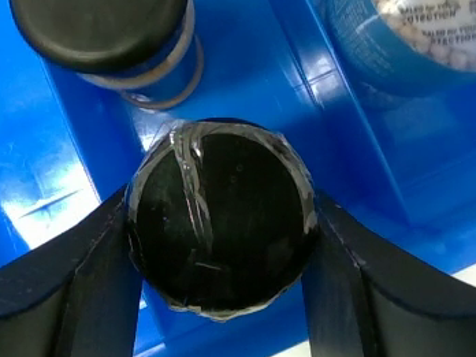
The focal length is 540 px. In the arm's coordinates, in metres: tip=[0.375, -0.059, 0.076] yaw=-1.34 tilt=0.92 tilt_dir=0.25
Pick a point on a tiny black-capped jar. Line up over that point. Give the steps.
Tiny black-capped jar: at (220, 212)
Spot straight below the gripper: (220, 196)
Offset right in the image ≈ 0.002 m
Offset up in the image ≈ 0.000 m
Image right, in the arm's axes = (cos(yaw), sin(yaw)) = (cos(-1.34), sin(-1.34)) = (0.229, -0.973)
Image up, in the arm's axes = (-sin(yaw), cos(yaw)) = (0.973, 0.229)
Move = offset right × image right + offset up × image up = 0.002 × (0.229, -0.973) + 0.000 × (0.973, 0.229) = (0.000, -0.002) m
Target = tip + move = (0.375, -0.059) + (0.000, -0.002) = (0.375, -0.061) m
Length of the move = √(0.000² + (-0.002)²) = 0.002 m
Lined up before the move (within 0.02 m)? 0.002 < 0.02, so yes
